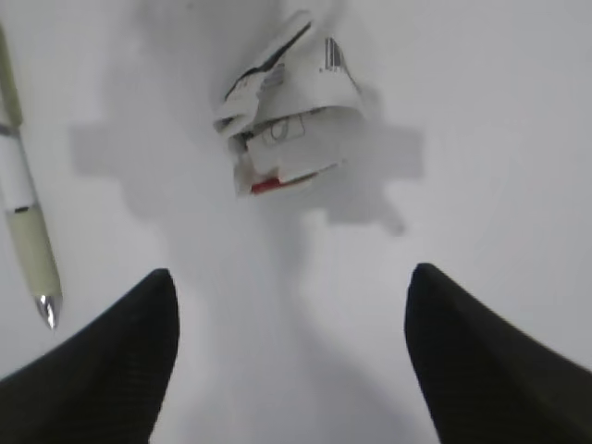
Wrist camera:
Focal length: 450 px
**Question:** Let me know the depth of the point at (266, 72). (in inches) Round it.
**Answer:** 6 in

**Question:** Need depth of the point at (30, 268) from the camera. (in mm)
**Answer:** 191 mm

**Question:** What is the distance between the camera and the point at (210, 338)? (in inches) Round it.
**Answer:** 8 in

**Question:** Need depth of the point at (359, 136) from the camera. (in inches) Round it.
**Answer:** 7 in

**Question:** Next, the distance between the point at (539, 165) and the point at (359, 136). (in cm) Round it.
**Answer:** 7 cm

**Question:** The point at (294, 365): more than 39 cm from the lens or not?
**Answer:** no

